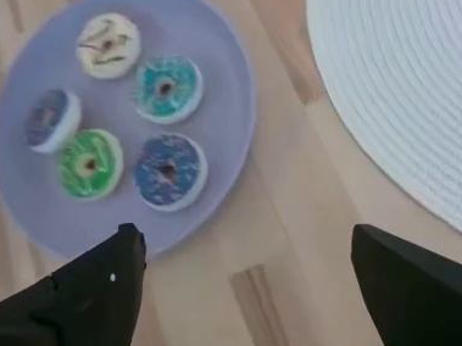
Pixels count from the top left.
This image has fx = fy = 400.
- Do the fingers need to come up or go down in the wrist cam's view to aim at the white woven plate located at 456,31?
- Up
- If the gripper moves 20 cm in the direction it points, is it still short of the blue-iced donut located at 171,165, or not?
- No
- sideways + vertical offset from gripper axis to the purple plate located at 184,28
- 3 cm to the left, 5 cm up
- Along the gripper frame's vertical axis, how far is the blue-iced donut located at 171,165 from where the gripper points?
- 3 cm down
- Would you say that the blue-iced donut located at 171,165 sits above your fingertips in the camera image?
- Yes
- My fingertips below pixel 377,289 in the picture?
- No
